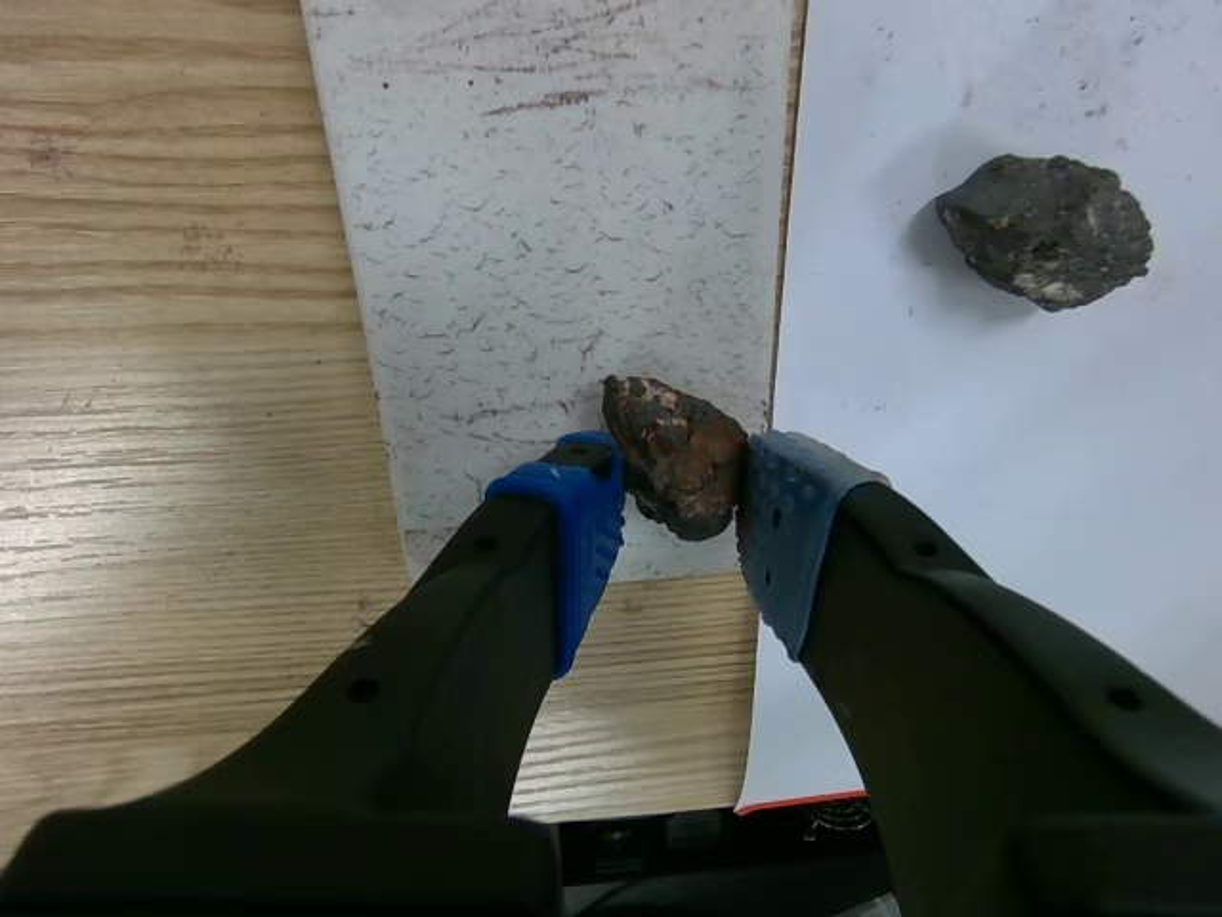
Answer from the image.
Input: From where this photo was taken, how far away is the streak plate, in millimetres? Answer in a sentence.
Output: The streak plate lies at roughly 104mm from the camera.
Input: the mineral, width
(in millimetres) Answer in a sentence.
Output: The estimated width of the mineral is 21mm.
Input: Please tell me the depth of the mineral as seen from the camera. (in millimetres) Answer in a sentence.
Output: In camera coordinates, the mineral has a depth of 125mm.
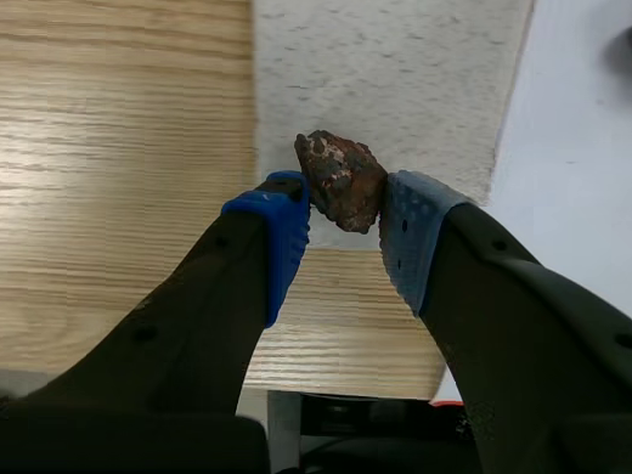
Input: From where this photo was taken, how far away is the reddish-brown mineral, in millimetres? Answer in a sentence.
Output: The reddish-brown mineral lies at roughly 127mm from the camera.
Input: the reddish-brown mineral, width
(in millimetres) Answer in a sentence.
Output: The estimated width of the reddish-brown mineral is 24mm.
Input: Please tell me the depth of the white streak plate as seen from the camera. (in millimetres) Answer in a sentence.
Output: In camera coordinates, the white streak plate has a depth of 107mm.
